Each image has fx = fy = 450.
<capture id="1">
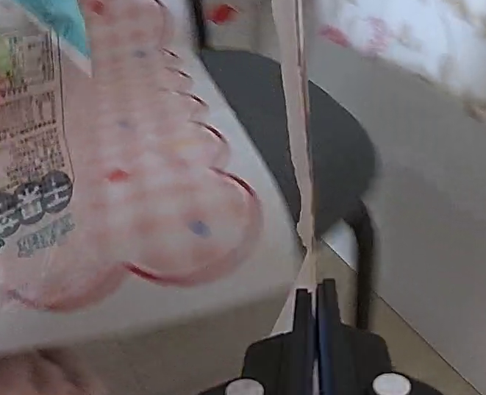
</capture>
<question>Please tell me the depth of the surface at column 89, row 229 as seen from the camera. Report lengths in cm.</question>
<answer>27.0</answer>
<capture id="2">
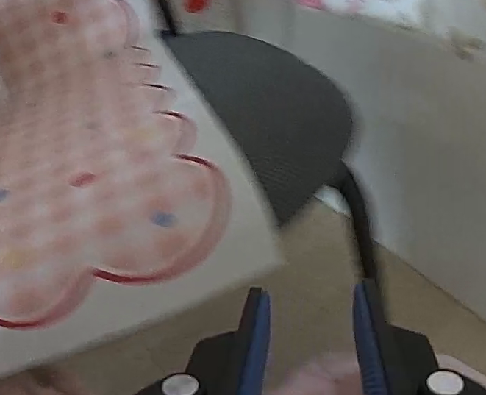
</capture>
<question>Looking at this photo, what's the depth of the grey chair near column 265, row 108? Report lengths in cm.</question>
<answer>31.5</answer>
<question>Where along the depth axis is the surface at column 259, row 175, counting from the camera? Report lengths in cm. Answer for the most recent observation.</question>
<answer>26.7</answer>
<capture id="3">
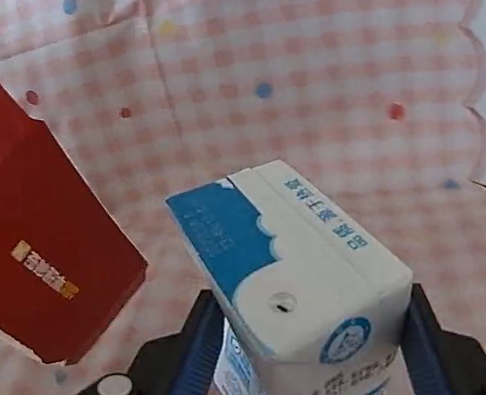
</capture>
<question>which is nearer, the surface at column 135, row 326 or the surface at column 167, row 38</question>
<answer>surface at column 135, row 326</answer>
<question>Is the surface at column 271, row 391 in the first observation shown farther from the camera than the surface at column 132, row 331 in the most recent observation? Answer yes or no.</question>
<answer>No.</answer>
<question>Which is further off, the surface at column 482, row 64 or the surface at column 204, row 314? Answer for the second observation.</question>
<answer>surface at column 204, row 314</answer>
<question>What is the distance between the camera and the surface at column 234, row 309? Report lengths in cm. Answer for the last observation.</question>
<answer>9.5</answer>
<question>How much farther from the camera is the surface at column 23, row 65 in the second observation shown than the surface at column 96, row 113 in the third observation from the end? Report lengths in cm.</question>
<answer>9.1</answer>
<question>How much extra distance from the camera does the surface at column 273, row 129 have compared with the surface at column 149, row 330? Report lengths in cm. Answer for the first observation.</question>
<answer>10.2</answer>
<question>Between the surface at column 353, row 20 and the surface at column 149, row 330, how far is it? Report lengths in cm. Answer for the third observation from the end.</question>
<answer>56.4</answer>
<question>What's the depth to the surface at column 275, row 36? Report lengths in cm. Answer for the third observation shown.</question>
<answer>35.7</answer>
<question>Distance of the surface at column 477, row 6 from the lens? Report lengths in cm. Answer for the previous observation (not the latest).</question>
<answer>41.0</answer>
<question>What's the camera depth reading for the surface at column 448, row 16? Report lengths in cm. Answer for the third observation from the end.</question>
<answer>48.2</answer>
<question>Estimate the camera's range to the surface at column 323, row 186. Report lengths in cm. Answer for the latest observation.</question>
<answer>40.8</answer>
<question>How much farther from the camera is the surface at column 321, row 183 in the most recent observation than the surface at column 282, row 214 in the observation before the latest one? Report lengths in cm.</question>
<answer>14.8</answer>
